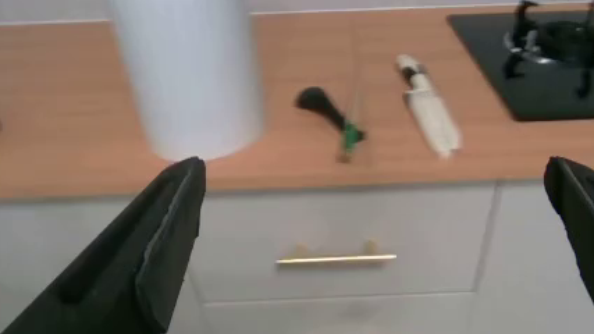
Prompt: Is the gap between the camera and the white ribbed holder @ (x=180, y=56) smaller than 0.7 m?
Response: Yes

Prompt: Compute the depth of the white-handled knife @ (x=427, y=103) in camera coordinates. Give it in m.
Response: Looks like 0.49 m.

Prompt: Checking: how far is the point at (x=502, y=237) from my camera right now in m?
Response: Estimated at 0.47 m.

